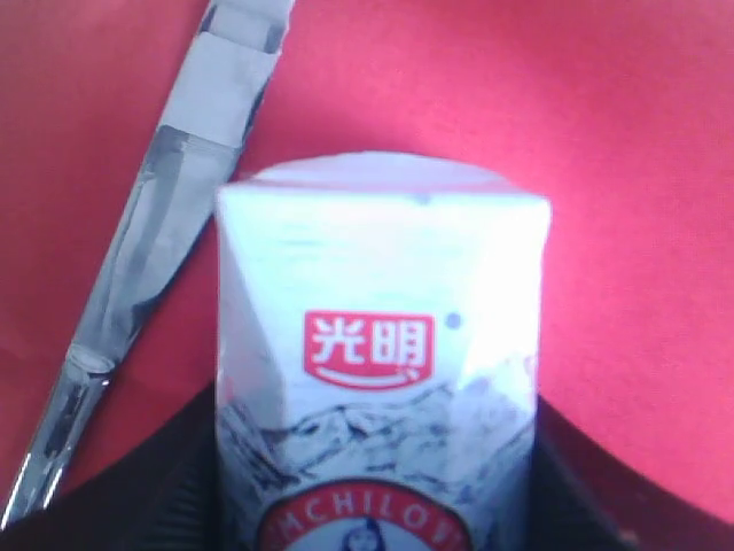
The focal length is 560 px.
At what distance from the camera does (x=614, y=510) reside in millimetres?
66

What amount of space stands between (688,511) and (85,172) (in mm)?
117

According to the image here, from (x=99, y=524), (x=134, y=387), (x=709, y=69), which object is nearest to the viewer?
(x=99, y=524)

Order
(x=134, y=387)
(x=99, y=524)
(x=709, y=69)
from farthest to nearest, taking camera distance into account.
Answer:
(x=134, y=387) → (x=709, y=69) → (x=99, y=524)

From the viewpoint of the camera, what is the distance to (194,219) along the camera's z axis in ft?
0.381

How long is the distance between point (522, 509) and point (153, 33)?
0.336 ft

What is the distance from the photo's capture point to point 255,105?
0.363 feet

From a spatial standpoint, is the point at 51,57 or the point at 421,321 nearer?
the point at 421,321

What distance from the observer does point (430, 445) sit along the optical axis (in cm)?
7.4

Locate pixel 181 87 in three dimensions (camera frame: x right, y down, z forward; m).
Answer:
(-0.036, -0.032, 0.111)

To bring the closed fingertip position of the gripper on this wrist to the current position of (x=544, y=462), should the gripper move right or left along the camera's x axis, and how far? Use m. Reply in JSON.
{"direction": "right", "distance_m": 0.024}

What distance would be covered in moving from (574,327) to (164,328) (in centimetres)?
8.6

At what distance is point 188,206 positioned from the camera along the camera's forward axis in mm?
116

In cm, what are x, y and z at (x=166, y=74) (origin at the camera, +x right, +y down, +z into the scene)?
(-3.9, -3.5, 11.1)

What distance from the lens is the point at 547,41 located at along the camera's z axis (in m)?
0.102

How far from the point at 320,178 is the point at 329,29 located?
0.121 ft

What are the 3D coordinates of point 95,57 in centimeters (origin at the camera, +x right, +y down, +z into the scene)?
(-5.2, -3.8, 11.1)

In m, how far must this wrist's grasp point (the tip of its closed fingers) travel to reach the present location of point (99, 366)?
0.060

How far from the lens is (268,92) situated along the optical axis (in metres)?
0.110

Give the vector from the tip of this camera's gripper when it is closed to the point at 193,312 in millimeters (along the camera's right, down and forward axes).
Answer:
(-38, -21, 2)

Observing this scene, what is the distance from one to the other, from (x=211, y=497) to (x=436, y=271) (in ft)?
0.163

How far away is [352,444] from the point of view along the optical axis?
0.074 metres

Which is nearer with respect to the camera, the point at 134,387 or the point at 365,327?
the point at 365,327

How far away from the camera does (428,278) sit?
0.073 meters

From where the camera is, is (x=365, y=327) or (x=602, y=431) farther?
(x=602, y=431)

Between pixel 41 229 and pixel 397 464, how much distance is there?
9.1 centimetres
